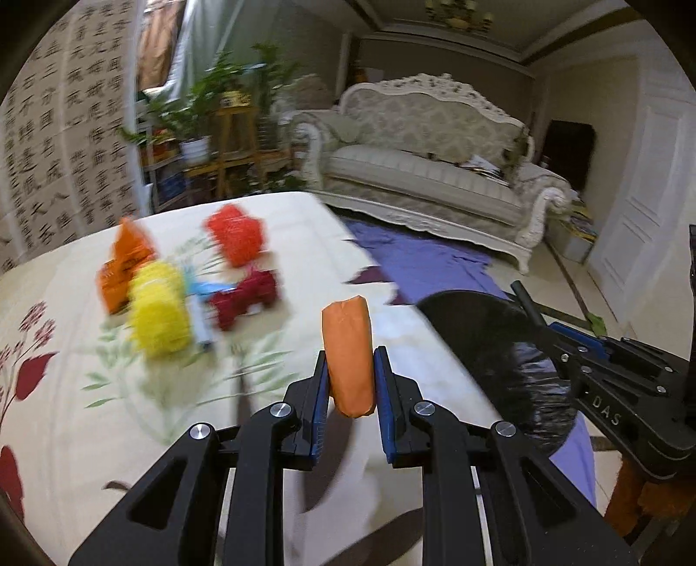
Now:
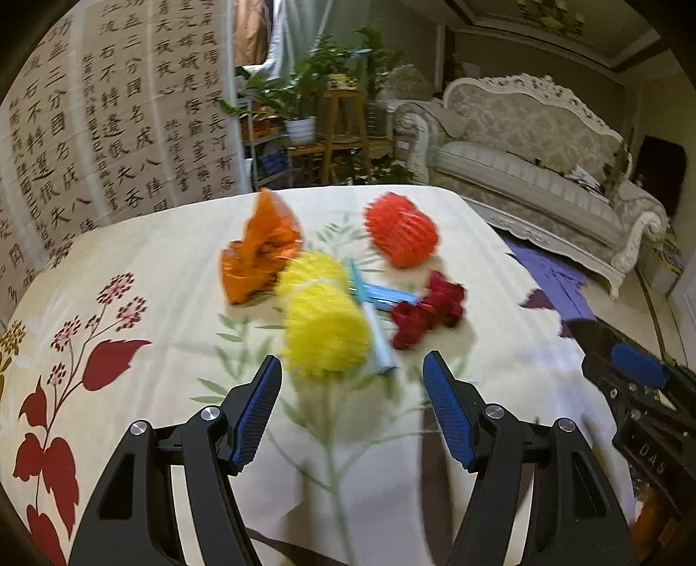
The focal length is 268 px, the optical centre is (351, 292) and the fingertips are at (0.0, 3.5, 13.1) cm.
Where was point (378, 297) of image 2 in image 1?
[209, 291]
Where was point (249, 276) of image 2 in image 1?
[118, 289]
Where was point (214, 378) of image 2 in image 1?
[96, 371]
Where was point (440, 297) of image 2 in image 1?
[252, 283]
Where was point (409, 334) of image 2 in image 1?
[221, 315]
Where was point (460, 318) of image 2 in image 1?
[275, 299]
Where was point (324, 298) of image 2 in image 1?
[151, 294]
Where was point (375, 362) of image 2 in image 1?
[195, 341]
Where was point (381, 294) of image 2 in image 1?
[212, 288]
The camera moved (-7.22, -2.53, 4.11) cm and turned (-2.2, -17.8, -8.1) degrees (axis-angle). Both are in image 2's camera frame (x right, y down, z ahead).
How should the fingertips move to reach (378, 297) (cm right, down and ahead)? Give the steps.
Match in image 1: (209, 291)
Lens distortion: too large to triangulate
Depth: about 19.3 cm
Right of the camera = (x - centre x) * depth / focal length = (378 - 351) * 19.3 / 268 = 1.9 cm
Down from the camera = (y - centre y) * depth / focal length = (297 - 292) * 19.3 / 268 = 0.4 cm
From the fingertips = (right, down, depth) - fingertips = (1.9, 0.4, 19.3) - (0.0, 3.5, 13.1) = (1.9, -3.1, 6.2) cm
Would the fingertips close on that exact spot? no
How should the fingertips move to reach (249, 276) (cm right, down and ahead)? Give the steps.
Match in image 1: (118, 289)
Lens distortion: too large to triangulate
Depth: about 19.1 cm
Right of the camera: about -7.7 cm
Down from the camera: about -1.2 cm
From the fingertips = (right, down, depth) - fingertips = (-7.7, -1.2, 19.1) - (0.0, 3.5, 13.1) = (-7.7, -4.7, 6.0) cm
Would the fingertips close on that exact spot? no
